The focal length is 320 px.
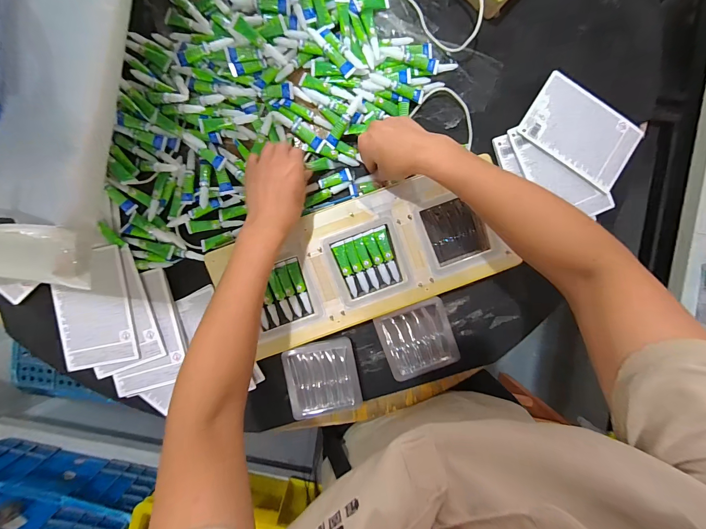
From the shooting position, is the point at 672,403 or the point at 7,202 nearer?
the point at 672,403

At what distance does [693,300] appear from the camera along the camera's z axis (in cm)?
50.7

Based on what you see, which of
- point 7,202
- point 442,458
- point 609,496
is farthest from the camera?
point 7,202

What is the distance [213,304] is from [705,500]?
1.216 feet

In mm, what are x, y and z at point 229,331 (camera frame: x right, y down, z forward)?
(-125, 68, 321)

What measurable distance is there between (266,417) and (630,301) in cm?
48.4

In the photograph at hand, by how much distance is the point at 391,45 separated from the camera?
0.451m

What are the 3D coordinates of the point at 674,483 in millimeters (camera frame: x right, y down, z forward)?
(168, 115, 169)

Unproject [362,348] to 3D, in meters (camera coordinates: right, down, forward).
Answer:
(0.015, 0.131, 0.497)

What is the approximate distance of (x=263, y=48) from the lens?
16.58 inches

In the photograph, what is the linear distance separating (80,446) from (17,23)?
2.620 feet

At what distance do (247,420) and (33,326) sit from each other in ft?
1.162

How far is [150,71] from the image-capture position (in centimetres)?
43.9

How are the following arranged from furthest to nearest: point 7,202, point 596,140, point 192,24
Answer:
point 596,140 → point 192,24 → point 7,202

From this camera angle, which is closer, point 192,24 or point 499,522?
point 499,522

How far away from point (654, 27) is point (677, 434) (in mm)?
614

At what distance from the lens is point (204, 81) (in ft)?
1.396

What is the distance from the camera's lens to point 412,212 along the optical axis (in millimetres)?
448

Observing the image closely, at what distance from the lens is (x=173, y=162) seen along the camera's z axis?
17.85 inches

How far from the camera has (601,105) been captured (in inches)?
18.95

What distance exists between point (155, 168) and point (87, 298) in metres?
0.214

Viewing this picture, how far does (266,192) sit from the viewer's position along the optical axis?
36.9 cm

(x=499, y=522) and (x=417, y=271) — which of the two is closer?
(x=499, y=522)
